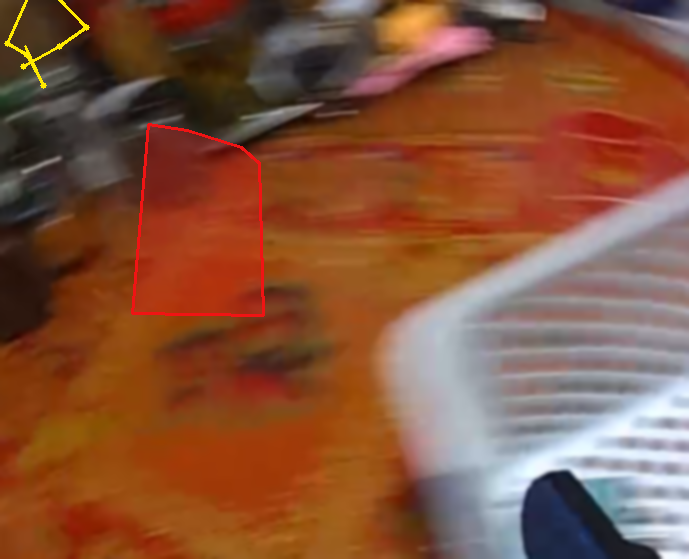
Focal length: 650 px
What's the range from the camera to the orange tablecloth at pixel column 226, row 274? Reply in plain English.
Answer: Around 0.48 meters.
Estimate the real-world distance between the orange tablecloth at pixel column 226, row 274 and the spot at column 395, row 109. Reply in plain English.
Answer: The distance is about 0.23 meters.
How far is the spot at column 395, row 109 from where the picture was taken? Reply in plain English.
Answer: About 0.58 meters.
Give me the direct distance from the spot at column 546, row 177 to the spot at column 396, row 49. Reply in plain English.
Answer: ~0.23 meters
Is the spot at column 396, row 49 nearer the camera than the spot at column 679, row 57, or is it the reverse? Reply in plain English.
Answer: the spot at column 679, row 57
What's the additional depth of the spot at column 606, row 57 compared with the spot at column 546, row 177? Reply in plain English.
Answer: Estimated 0.09 meters.
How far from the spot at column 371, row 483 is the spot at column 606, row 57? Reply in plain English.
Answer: That's roughly 0.44 meters.
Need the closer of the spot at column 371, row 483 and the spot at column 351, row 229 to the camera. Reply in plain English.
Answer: The nearer one is the spot at column 371, row 483.
